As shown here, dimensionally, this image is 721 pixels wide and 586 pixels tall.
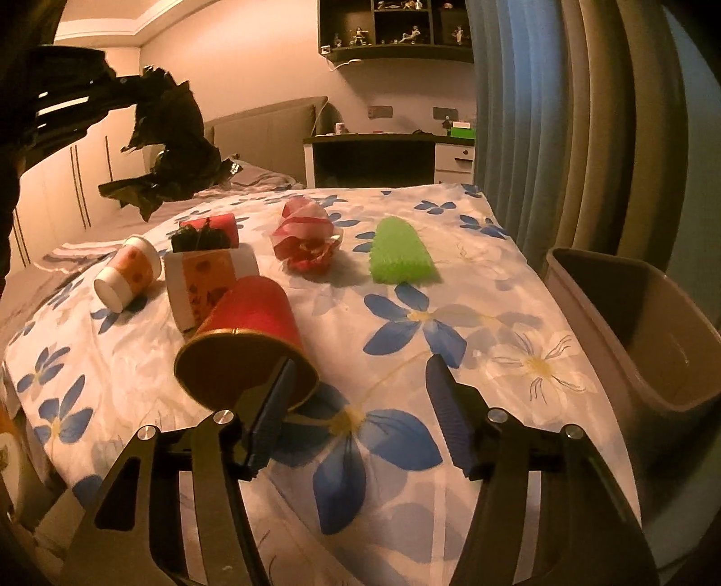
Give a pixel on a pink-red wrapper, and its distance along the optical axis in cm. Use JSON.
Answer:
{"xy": [307, 241], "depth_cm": 28.4}

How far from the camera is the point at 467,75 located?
1400mm

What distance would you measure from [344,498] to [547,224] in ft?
2.065

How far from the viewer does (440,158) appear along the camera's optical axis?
51.07 inches

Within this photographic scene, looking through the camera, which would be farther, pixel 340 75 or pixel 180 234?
pixel 340 75

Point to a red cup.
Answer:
[246, 347]

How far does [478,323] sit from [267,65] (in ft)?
7.888

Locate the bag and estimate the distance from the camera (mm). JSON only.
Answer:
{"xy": [180, 144], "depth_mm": 162}

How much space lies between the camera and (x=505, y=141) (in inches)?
28.84

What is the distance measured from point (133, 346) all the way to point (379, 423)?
233mm

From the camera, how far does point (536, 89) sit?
0.426 m

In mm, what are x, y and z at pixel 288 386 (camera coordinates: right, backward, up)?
(-27, -100, -35)

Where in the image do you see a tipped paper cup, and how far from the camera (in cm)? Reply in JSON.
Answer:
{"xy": [129, 273], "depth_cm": 24.5}

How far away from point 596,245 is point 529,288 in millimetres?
197

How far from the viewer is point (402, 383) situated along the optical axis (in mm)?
174

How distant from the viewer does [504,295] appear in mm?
255

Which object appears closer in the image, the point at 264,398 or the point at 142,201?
the point at 264,398

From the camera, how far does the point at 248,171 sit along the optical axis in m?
1.632

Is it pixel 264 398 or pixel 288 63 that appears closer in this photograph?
pixel 264 398

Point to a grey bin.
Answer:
(631, 325)

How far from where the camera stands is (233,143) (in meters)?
1.750

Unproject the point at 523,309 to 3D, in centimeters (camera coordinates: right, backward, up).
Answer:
(15.6, -23.2, -1.4)

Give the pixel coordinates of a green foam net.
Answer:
(401, 259)
